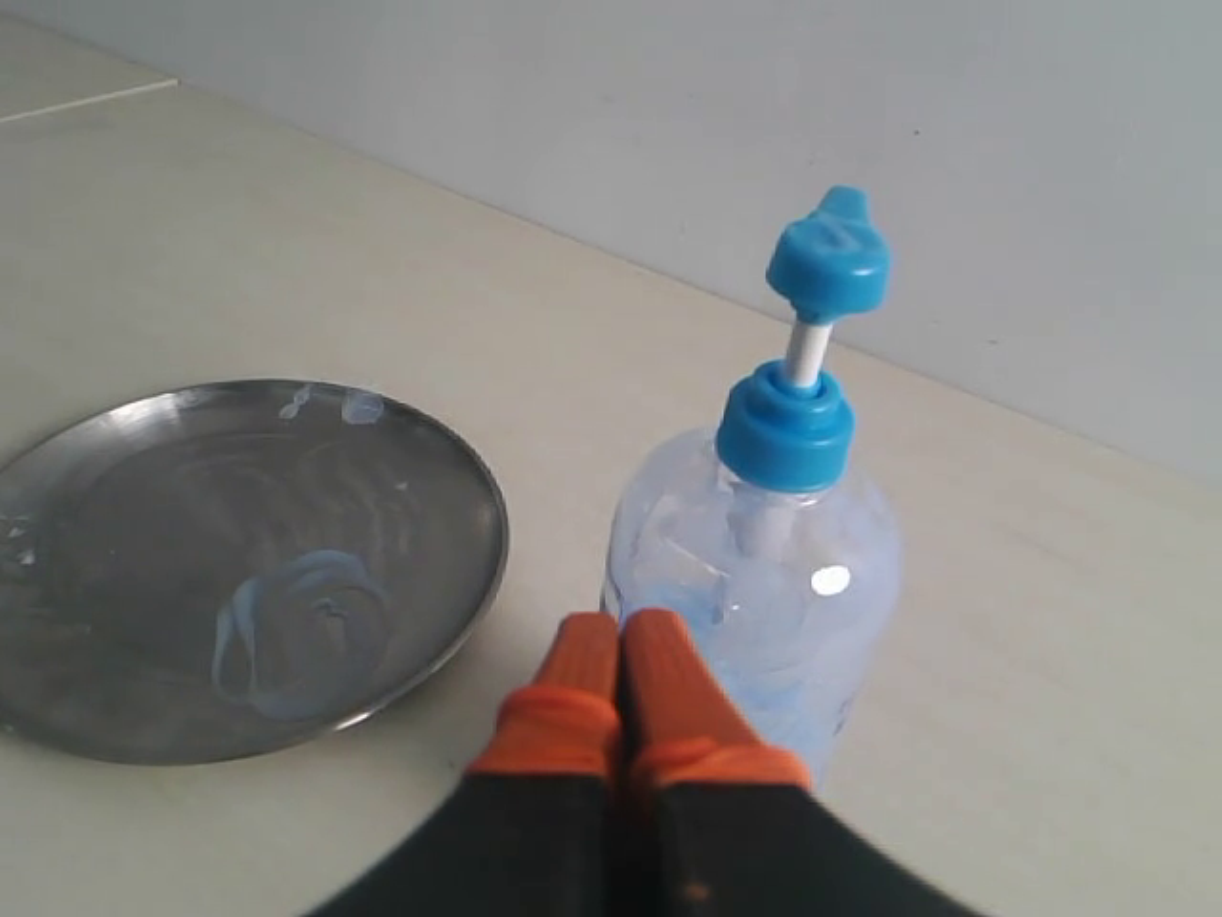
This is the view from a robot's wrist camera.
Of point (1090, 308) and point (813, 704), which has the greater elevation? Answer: point (813, 704)
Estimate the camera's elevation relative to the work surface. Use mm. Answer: about 360 mm
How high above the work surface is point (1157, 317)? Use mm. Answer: about 100 mm
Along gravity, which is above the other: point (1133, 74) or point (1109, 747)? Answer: point (1133, 74)
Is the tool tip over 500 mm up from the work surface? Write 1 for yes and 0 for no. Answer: 0
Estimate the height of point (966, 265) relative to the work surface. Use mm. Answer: about 92 mm
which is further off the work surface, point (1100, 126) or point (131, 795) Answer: point (1100, 126)
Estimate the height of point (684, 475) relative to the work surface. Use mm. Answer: about 189 mm
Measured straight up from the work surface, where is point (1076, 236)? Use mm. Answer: about 134 mm
